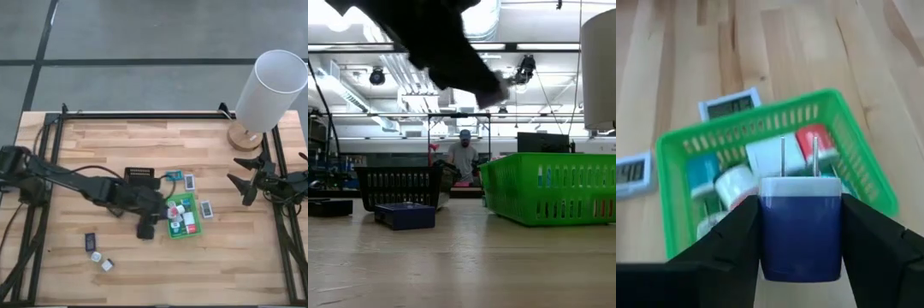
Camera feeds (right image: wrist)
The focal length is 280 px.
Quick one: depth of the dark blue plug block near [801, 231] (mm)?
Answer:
Somewhere near 86 mm.
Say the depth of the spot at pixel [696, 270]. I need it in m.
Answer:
Looks like 0.041 m.
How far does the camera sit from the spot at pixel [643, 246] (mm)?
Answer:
Roughly 231 mm.
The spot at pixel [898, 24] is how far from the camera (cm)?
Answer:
I'd estimate 34.0 cm.
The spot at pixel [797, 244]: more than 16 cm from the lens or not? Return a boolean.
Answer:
false
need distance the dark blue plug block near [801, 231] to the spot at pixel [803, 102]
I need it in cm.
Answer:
Just about 15.8 cm.
